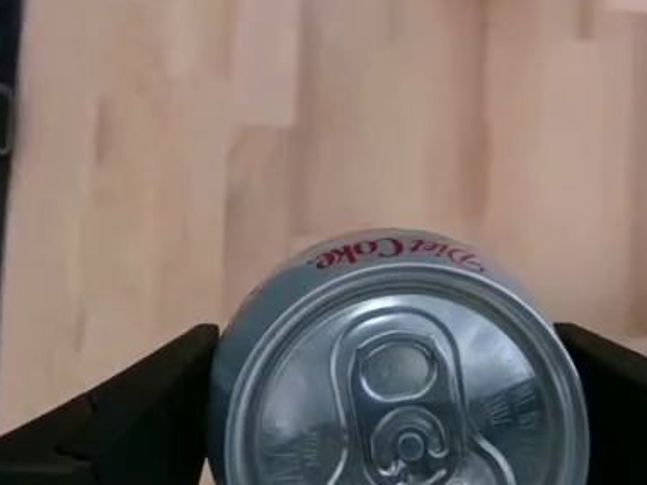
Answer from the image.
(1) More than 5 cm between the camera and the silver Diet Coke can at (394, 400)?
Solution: Yes.
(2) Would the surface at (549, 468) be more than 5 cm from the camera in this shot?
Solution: Yes.
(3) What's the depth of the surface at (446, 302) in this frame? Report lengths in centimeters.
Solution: 8.0 cm.
